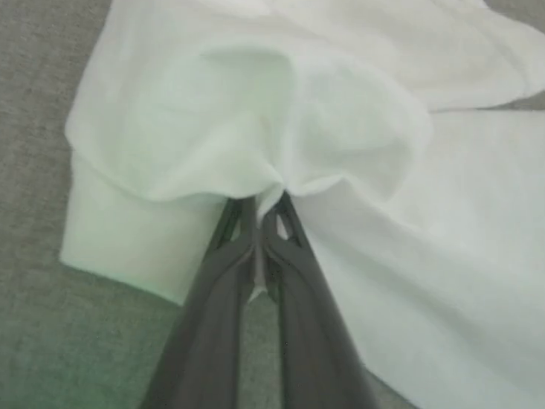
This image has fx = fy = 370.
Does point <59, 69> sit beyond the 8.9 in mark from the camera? no
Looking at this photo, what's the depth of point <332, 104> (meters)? 0.089 m
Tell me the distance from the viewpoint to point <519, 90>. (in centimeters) 12.3 cm
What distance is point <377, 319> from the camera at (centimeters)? 11.3 cm
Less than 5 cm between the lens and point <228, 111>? no
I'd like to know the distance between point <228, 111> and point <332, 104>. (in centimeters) 2.6 cm
